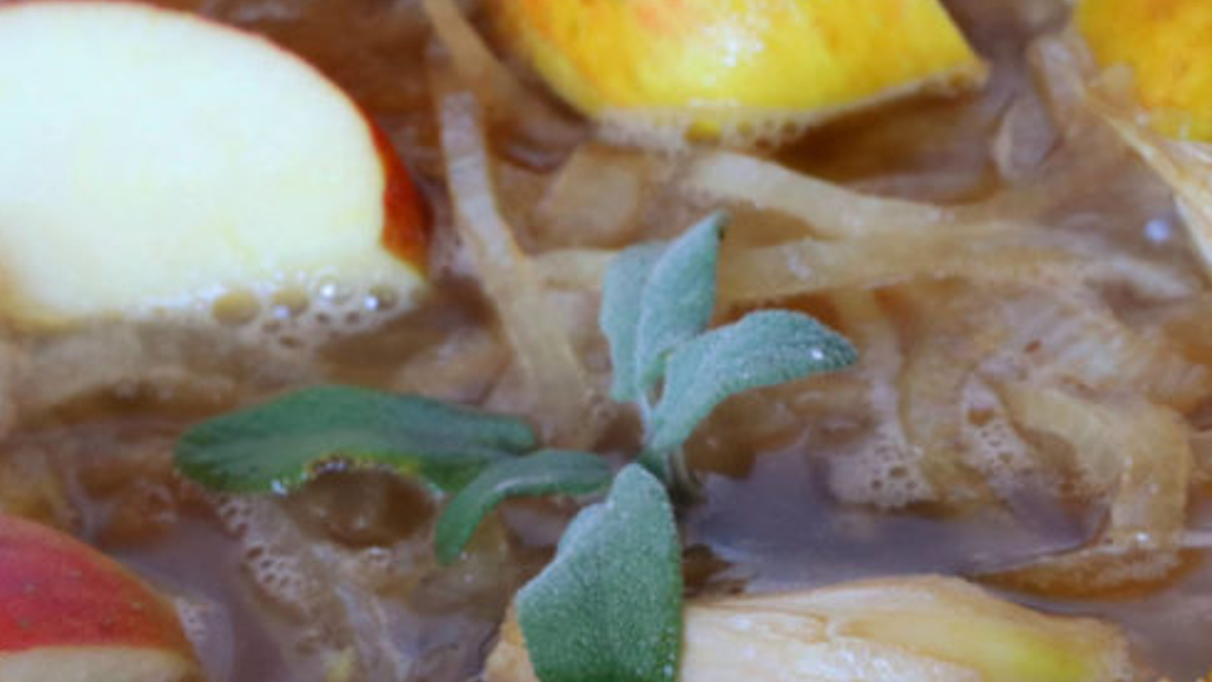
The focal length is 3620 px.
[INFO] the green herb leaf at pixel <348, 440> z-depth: 276 mm
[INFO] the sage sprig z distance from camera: 277 mm
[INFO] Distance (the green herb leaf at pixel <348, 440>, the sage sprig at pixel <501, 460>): 12 mm
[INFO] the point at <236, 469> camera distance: 278 mm
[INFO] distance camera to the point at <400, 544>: 282 mm
